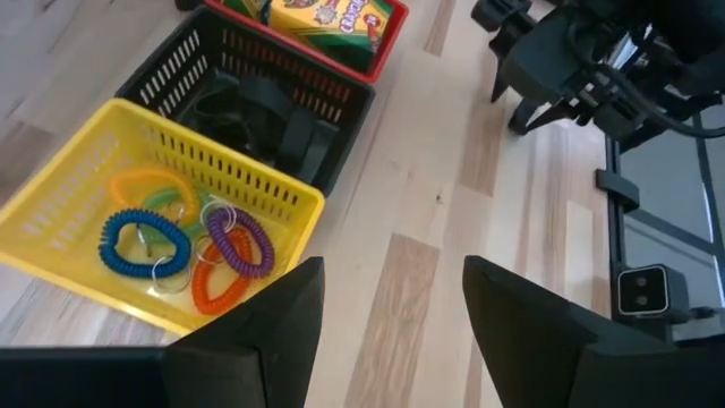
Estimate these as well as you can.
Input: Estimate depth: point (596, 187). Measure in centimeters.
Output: The depth is 42.0 centimeters.
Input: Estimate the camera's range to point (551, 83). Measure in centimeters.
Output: It's about 28.4 centimeters away.
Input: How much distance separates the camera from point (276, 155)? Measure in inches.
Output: I'd say 11.9 inches.
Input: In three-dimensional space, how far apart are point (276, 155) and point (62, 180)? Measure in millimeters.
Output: I get 140 millimeters.
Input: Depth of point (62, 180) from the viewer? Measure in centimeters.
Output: The camera is 21.7 centimeters from point (62, 180).
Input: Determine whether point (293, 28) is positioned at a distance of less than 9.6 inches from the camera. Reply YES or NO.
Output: NO
